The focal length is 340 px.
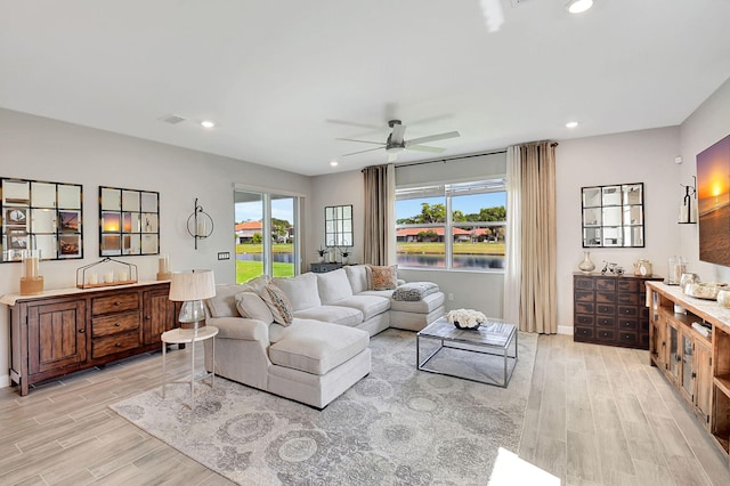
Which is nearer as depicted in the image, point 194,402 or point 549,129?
point 194,402

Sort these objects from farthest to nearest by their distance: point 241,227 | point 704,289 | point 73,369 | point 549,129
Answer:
1. point 241,227
2. point 549,129
3. point 73,369
4. point 704,289

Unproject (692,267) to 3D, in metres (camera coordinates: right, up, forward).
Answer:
(3.81, -0.28, 3.94)

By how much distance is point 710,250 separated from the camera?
327 cm

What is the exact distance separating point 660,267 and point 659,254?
16 centimetres

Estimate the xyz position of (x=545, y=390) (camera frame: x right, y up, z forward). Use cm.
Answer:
(171, -139, 320)

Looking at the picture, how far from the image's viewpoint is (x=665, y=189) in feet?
14.5

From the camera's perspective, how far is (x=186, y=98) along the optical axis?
3314mm

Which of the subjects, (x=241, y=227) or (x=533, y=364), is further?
(x=241, y=227)

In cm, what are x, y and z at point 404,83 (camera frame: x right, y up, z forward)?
(35, 143, 304)

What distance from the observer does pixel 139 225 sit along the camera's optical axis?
14.9 ft

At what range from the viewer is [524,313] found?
5.20 metres

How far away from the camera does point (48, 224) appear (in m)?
3.76

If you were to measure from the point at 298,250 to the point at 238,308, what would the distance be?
4.00 m

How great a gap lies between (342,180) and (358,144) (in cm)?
209

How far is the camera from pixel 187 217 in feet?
16.8

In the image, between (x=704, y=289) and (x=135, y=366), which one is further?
(x=135, y=366)

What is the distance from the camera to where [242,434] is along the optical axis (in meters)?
2.50

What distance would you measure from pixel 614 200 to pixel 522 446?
3898mm

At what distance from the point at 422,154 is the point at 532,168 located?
1720 mm

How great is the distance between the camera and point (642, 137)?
4.48m

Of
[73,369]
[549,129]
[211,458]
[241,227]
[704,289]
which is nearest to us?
[211,458]

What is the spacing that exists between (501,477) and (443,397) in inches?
40.0
